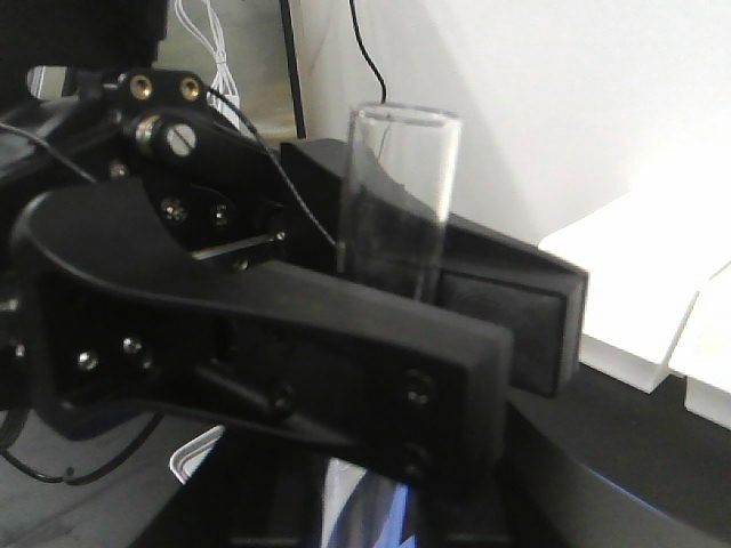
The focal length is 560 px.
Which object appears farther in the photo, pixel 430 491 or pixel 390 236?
pixel 390 236

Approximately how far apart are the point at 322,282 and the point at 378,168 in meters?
0.028

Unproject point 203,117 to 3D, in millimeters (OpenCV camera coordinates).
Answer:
(-43, -37, 151)

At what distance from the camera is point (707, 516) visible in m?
0.439

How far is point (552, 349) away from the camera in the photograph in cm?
11.4

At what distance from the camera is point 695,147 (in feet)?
2.115

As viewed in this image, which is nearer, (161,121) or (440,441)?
(440,441)

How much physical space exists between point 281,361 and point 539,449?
44 millimetres

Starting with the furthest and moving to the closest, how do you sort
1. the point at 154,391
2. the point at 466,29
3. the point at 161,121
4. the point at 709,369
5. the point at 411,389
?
the point at 466,29, the point at 709,369, the point at 161,121, the point at 154,391, the point at 411,389

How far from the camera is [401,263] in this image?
0.348ft

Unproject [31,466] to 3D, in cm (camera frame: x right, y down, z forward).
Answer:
(-30.9, 19.6, 53.2)

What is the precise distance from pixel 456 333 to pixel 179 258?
0.048 m

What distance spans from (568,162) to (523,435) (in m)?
0.741

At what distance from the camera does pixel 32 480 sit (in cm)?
51.7

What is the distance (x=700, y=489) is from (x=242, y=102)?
2.566 ft

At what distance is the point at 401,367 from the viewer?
0.070 metres

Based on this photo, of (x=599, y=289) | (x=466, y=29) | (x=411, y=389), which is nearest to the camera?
(x=411, y=389)

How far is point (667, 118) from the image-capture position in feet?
2.154

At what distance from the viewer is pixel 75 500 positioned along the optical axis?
0.494m

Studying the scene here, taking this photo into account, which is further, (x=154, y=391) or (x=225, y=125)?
(x=225, y=125)

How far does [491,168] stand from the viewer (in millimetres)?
876

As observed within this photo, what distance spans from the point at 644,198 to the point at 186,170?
26.94 inches

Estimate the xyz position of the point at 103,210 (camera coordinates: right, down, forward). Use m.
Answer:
(-0.046, -0.008, 0.101)
